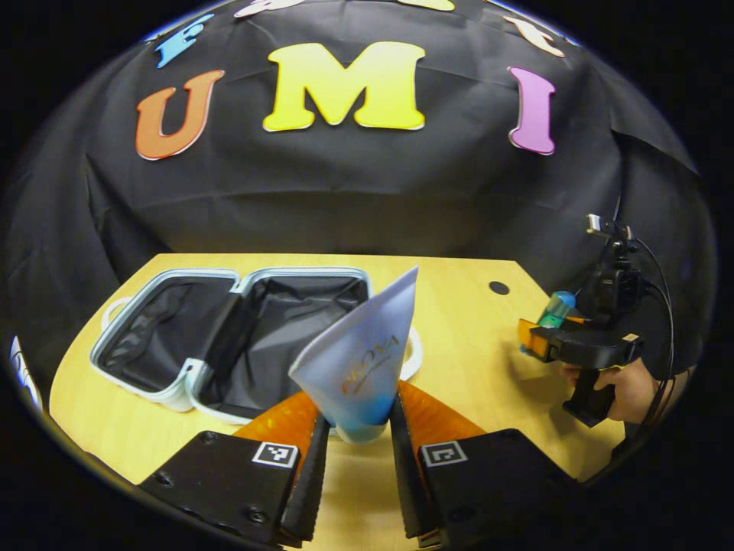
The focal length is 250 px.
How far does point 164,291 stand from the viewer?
376 millimetres

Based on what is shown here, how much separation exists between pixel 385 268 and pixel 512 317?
314 mm

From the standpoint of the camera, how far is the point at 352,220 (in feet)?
1.81

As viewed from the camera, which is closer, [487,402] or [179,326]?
[487,402]

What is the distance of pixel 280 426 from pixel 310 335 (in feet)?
0.95

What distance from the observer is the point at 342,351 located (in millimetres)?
76

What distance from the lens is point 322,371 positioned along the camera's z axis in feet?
0.24

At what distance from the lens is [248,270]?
53.0 centimetres

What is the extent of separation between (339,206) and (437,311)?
33.7 centimetres

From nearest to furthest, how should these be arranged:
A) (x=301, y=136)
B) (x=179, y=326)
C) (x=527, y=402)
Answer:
(x=527, y=402)
(x=179, y=326)
(x=301, y=136)

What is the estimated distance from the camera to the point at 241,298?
35.9cm

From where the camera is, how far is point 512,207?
536 millimetres

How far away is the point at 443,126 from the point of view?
16.61 inches

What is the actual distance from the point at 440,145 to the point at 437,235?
0.25m

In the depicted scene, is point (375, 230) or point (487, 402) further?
point (375, 230)

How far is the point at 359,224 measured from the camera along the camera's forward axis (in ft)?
1.84

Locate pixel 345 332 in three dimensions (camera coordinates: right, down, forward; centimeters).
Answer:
(-0.7, 2.1, 7.5)

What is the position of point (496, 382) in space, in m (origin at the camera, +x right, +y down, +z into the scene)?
(0.200, 0.186, 0.301)

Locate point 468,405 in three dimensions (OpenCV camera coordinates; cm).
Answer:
(14.2, 20.5, 27.2)

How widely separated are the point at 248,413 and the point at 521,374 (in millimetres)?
405

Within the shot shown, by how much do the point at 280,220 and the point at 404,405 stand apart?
1.771 ft

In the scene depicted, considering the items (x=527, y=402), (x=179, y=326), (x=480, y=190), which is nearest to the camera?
(x=527, y=402)

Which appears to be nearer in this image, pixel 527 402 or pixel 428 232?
pixel 527 402
